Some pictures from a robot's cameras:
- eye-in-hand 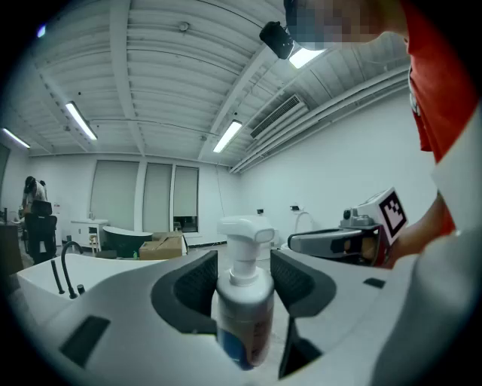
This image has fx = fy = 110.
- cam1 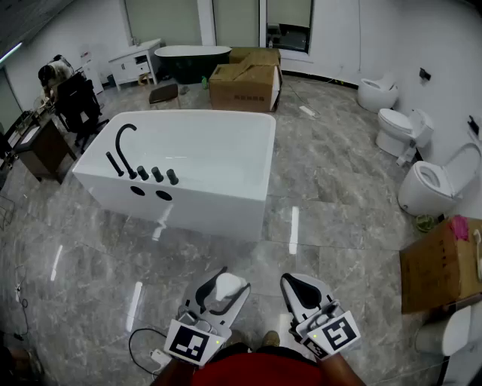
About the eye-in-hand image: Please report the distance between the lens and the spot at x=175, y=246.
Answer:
1.69 metres.
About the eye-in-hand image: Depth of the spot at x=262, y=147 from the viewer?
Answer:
2.64 metres.
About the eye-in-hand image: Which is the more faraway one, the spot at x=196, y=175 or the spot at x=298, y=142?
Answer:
The spot at x=196, y=175.
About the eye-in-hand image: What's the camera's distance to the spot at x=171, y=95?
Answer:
1.37 metres.
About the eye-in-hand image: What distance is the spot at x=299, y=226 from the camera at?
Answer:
2.02 metres.
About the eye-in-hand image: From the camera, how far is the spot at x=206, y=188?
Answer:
3.57 metres.
